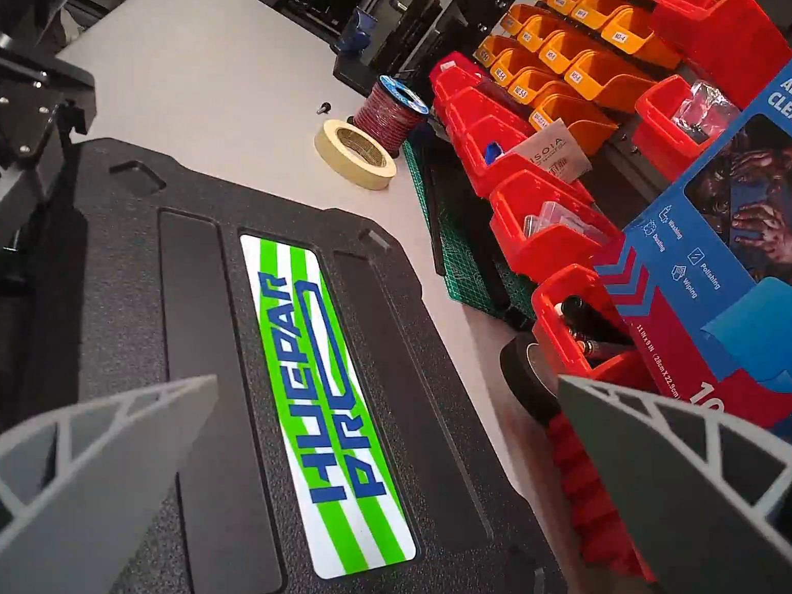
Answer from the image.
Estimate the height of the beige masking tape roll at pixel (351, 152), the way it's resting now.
2.3cm.
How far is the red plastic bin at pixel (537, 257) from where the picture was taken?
48.3cm.
